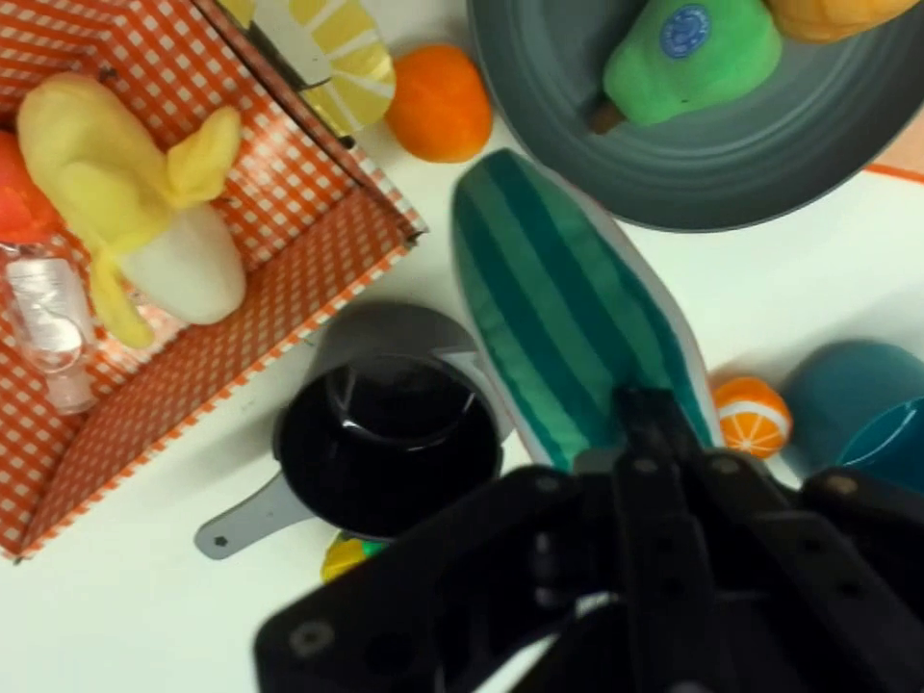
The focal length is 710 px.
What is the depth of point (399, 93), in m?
0.333
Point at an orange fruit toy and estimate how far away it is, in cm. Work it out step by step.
Pixel: (438, 116)
Opposite edges: (438, 44), (438, 162)
Apparent size = 162 - 44 = 118 px
Actual size: about 5.4 cm
Distance = focal length * actual size / apparent size = 710 * 5.4 / 118 = 32.5 cm
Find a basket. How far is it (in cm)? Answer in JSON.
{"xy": [10, 465], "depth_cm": 36.5}
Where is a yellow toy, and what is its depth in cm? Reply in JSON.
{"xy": [116, 186], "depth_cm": 30.6}
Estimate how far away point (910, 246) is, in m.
0.442
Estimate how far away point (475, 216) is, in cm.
19.4
